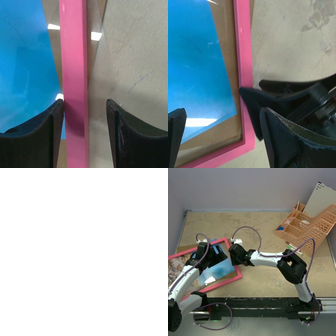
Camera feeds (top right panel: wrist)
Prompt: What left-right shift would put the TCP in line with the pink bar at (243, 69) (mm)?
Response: 27 right

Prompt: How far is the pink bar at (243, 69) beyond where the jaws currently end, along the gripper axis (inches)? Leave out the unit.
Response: 3.9

